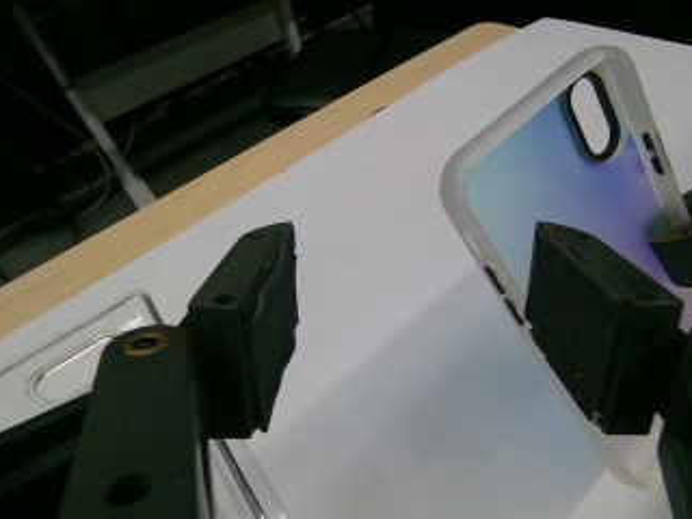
does the camera sit more than 3.9 m from the point at x=178, y=104
No
What's the depth to the case at x=556, y=163 (m)? Just the number.
0.138
Hey, which is nearer the camera, the point at x=132, y=148 or the point at x=392, y=156?
point at x=392, y=156
How long would a straight line from the point at x=132, y=148 to the case at x=556, y=163 be (m)? Just the number.
1.991
